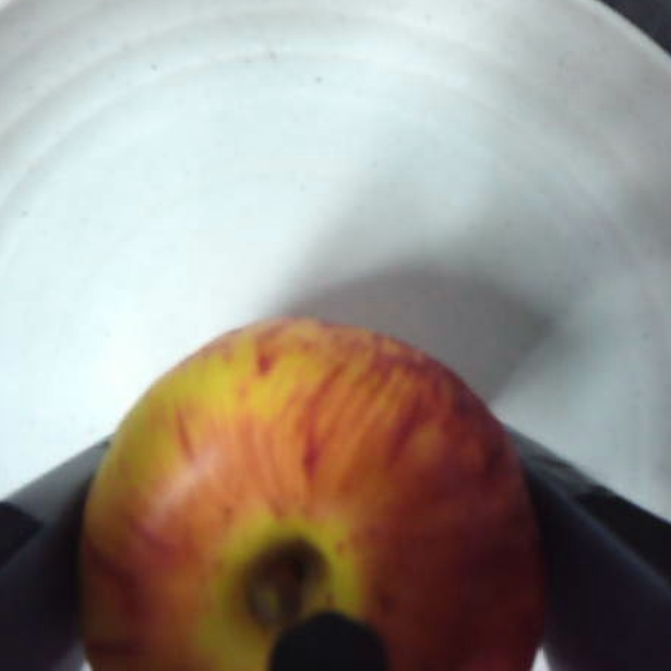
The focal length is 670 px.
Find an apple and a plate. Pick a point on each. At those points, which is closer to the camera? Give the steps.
Apple: at (310, 468), depth ≈ 8.1 cm
Plate: at (161, 152), depth ≈ 14.1 cm
Comparison: 8.1 < 14.1
Answer: apple
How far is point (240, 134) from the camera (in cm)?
13.9
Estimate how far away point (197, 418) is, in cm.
8.6
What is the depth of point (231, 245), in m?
0.146
